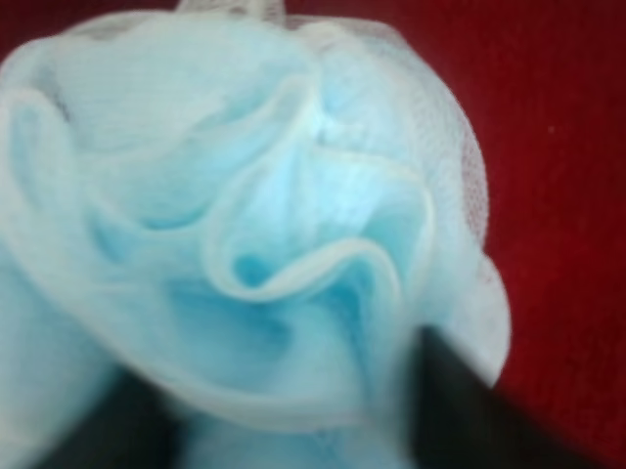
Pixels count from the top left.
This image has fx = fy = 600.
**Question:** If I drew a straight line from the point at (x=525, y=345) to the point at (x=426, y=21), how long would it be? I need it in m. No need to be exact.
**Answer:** My estimate is 0.11 meters.

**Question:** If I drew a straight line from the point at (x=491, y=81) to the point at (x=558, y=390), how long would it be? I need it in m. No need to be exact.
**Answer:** My estimate is 0.10 meters.

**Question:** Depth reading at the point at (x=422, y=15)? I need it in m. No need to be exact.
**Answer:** Its depth is about 0.19 meters.

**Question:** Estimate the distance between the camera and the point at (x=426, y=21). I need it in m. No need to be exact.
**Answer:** Approximately 0.19 meters.

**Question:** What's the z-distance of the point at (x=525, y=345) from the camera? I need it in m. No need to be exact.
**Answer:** Estimated at 0.19 meters.

